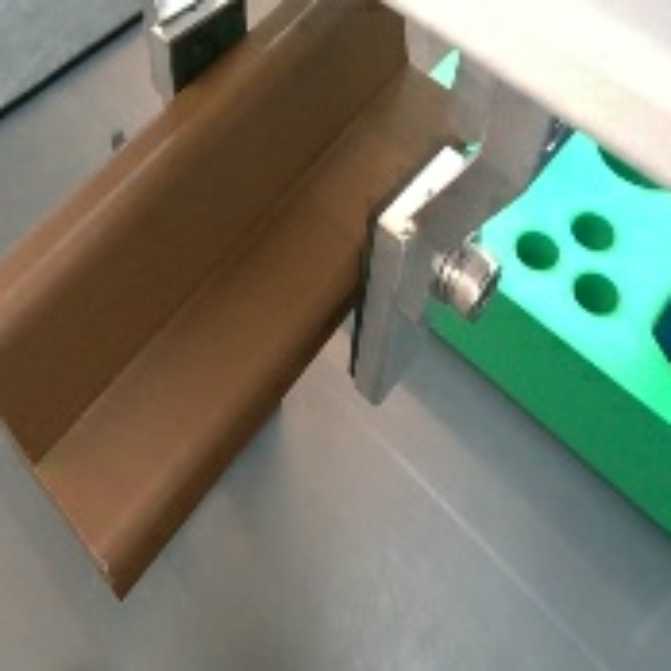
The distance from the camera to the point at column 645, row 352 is 29 cm.
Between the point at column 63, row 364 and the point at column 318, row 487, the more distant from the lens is the point at column 318, row 487.
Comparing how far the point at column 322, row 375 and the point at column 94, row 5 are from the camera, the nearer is the point at column 322, row 375.
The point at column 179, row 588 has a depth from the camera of 28 cm.
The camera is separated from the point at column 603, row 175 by 35 cm.
